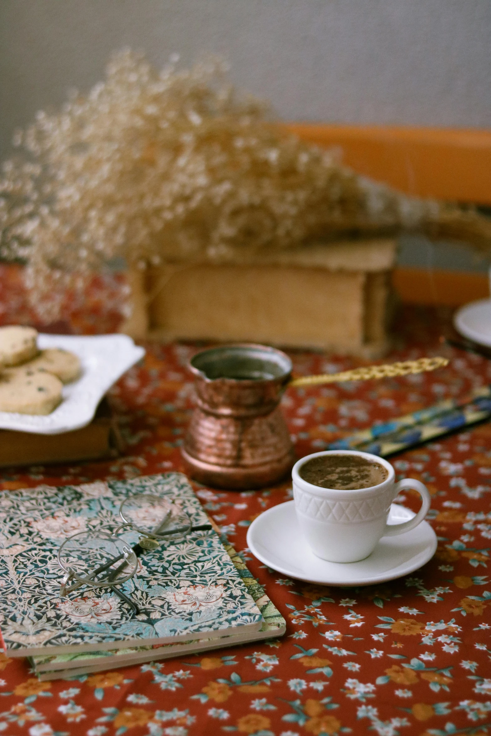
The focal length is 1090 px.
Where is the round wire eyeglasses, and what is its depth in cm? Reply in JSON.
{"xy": [116, 550], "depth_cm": 67.9}
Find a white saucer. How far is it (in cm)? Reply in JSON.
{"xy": [312, 569], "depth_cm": 66.2}
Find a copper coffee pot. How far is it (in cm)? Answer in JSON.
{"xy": [254, 412], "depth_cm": 77.0}
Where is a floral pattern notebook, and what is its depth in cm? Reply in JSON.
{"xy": [166, 650], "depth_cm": 60.7}
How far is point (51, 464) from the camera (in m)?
0.820
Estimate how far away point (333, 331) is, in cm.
109.8
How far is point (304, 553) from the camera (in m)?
0.680
